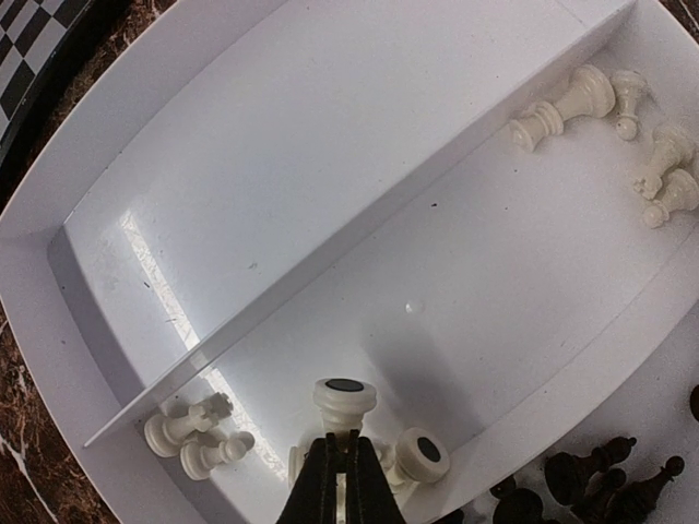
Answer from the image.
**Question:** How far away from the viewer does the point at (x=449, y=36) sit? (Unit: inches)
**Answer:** I'd estimate 4.7 inches.

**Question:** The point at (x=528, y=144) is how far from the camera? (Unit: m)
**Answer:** It's 0.107 meters away.

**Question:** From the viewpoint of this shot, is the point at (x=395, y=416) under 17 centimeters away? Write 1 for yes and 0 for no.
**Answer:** 1

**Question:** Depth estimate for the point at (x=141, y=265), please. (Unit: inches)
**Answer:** The depth is 5.5 inches.

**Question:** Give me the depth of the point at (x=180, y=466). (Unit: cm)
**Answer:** Depth: 13.3 centimeters.

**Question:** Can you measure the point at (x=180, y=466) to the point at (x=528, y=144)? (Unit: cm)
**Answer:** Roughly 18.1 centimeters.

